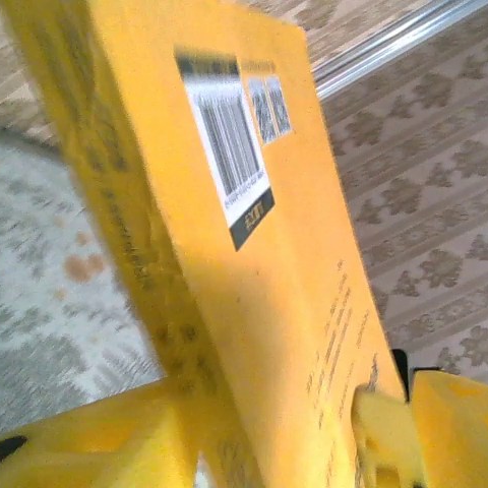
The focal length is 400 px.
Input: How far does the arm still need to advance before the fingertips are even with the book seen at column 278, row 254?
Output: 0.037 meters
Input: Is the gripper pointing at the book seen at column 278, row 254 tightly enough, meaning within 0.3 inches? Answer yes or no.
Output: no
